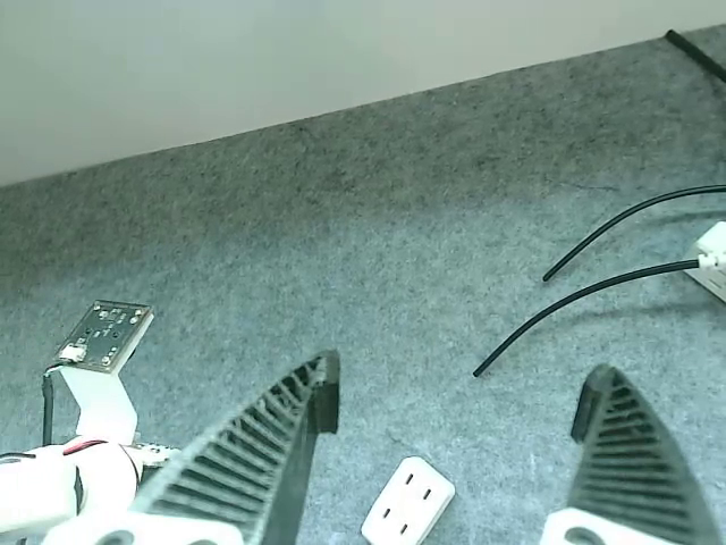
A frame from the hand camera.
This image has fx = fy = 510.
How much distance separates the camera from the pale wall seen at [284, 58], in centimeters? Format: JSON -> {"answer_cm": 36.3}
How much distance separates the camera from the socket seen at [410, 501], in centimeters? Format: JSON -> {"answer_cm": 27.0}
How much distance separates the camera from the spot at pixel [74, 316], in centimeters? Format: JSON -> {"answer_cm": 44.8}
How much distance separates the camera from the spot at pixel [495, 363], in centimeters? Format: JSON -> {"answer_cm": 29.5}
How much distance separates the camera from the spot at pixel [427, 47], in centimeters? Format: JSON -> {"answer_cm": 35.2}
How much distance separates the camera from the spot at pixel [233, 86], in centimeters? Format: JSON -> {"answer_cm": 39.0}
